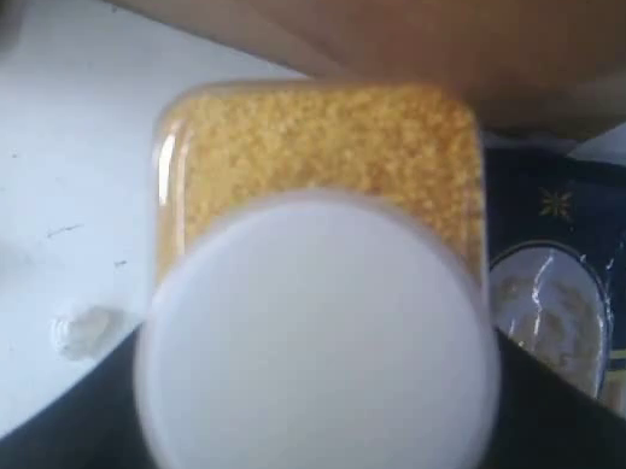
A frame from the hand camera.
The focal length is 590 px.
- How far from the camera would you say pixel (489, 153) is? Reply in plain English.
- The picture puts pixel (489, 153) at a depth of 212mm.
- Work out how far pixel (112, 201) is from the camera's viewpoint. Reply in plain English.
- The camera is separated from pixel (112, 201) by 242mm.
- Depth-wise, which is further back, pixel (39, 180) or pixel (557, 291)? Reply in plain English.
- Measured from the camera, the farther of pixel (39, 180) and pixel (557, 291) is pixel (39, 180).
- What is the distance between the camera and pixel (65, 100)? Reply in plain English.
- The range from the camera to pixel (65, 100) is 244mm.
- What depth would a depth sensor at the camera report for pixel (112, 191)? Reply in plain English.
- The distance from the camera to pixel (112, 191) is 242mm.
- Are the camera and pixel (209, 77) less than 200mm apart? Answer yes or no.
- no
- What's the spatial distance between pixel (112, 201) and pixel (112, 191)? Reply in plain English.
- The direct distance between pixel (112, 201) and pixel (112, 191) works out to 4mm.
